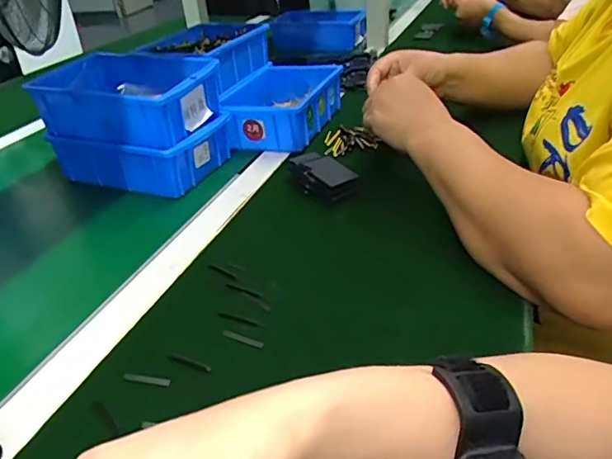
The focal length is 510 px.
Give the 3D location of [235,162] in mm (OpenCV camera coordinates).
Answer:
(-99, -95, 714)

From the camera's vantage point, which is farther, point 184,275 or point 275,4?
point 275,4

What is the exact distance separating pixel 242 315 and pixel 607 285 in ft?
0.885

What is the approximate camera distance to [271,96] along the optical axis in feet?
2.933

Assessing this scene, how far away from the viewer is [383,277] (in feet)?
1.777

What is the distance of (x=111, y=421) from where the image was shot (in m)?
0.331

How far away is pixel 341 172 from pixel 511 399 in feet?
1.220

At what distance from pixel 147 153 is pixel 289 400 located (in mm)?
435

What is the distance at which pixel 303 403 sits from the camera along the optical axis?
20.7cm

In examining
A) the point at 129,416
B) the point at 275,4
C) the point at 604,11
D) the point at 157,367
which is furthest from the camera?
the point at 275,4

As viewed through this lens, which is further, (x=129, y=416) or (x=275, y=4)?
(x=275, y=4)

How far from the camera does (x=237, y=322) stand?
40.7cm

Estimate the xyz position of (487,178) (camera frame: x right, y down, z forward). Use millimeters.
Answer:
(160, -45, 447)

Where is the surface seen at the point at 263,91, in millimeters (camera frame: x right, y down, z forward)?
(-74, -240, 882)

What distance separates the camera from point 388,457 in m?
0.219

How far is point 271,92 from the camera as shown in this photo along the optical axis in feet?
2.936

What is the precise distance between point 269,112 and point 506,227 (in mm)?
381

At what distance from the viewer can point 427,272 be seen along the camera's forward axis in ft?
1.672

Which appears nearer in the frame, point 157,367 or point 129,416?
point 129,416

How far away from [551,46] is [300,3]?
1529mm

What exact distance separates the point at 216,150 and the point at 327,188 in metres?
0.178

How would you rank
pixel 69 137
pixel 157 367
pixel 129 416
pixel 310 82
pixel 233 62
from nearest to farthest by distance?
pixel 129 416 → pixel 157 367 → pixel 69 137 → pixel 233 62 → pixel 310 82

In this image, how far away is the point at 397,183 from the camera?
0.612 metres
